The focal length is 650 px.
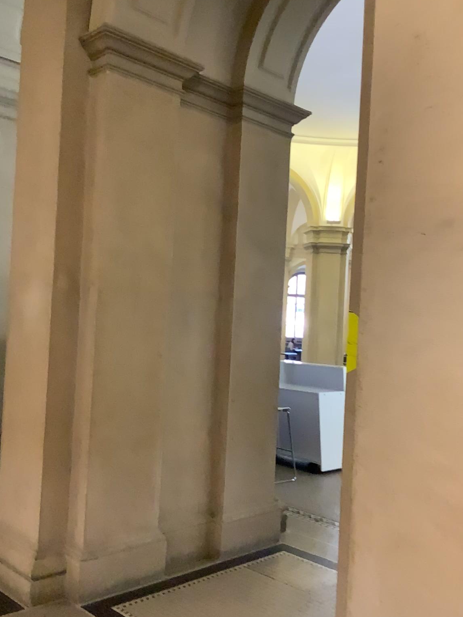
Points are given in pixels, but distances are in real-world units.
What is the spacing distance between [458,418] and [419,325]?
0.31m

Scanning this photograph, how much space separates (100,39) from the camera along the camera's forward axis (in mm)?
3720

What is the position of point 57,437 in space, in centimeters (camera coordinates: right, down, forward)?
(-102, 76, 380)

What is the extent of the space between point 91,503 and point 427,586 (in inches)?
90.8

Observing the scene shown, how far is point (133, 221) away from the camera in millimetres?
3820

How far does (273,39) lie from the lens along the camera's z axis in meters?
4.52

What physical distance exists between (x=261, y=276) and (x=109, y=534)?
1988 millimetres

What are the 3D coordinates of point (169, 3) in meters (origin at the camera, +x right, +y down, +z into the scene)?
(-0.37, -1.84, 3.92)

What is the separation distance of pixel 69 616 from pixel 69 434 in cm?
97

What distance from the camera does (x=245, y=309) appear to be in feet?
14.9

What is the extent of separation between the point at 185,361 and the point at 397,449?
94.1 inches

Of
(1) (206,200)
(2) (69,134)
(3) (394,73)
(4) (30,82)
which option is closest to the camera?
(3) (394,73)

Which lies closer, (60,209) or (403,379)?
(403,379)

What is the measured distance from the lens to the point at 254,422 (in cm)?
462

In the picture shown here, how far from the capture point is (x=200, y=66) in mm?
4296

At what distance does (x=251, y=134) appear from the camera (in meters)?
4.55

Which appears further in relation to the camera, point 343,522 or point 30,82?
point 30,82

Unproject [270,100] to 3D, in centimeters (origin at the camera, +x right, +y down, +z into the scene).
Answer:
(28, -148, 461)

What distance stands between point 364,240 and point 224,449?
105 inches

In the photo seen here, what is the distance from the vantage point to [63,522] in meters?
3.77

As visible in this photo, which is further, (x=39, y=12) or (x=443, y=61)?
(x=39, y=12)

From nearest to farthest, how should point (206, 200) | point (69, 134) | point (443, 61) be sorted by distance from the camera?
point (443, 61)
point (69, 134)
point (206, 200)

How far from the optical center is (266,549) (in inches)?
179
